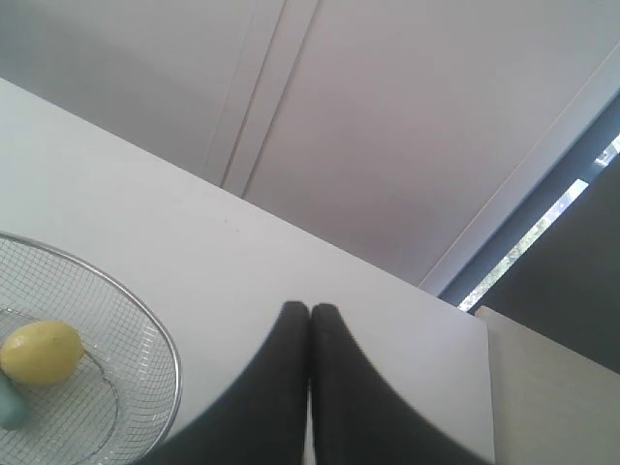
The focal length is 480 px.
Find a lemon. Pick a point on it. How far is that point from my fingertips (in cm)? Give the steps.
Where the fingertips would meet: pixel (315, 346), depth: about 12.0 cm
Lemon: pixel (42, 354), depth: about 42.5 cm
Ahead = object depth - fingertip depth = 42.5 - 12.0 = 30.5 cm
Right of the fingertips: about -23.7 cm
Down from the fingertips: about 9.1 cm
Straight-line distance = sqrt(ahead^2 + right^2 + down^2) = sqrt(30.5^2 + (-23.7)^2 + 9.1^2) = 39.7 cm
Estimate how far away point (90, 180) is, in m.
0.69
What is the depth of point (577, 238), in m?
0.97
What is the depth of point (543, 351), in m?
0.78
